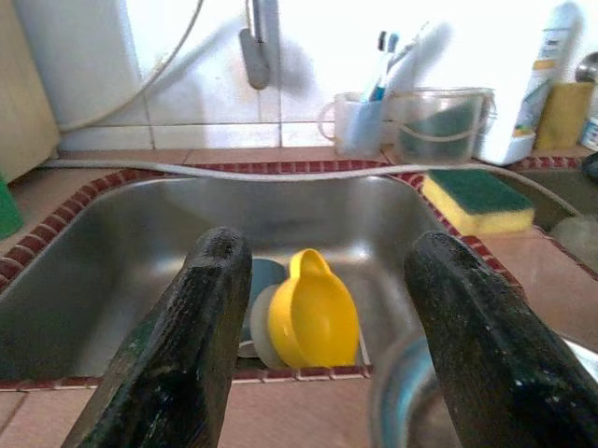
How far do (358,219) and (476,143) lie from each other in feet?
0.62

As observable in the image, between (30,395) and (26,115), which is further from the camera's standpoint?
(26,115)

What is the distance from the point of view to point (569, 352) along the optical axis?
6.0 centimetres

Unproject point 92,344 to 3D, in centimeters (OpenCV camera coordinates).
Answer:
(-22.1, 12.6, 39.7)

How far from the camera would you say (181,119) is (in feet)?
1.77

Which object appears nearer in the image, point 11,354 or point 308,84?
point 11,354

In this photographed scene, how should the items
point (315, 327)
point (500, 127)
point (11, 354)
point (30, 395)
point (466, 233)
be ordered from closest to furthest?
point (30, 395)
point (11, 354)
point (466, 233)
point (315, 327)
point (500, 127)

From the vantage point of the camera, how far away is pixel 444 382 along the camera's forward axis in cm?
7.9

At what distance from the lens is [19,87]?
0.43 metres

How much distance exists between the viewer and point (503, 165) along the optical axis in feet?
1.63

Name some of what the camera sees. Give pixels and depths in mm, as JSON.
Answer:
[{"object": "green-and-yellow sponge", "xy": [478, 199], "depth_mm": 359}]

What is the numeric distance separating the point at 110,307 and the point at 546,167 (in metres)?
0.60

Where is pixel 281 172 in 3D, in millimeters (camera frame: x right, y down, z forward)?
(-26, -70, 499)

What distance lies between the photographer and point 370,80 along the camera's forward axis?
0.47 meters

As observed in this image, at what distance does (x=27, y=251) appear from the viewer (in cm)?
33.6

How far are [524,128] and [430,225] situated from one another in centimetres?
20.4

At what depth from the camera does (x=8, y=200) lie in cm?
34.7

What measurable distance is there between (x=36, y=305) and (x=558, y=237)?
0.58 metres
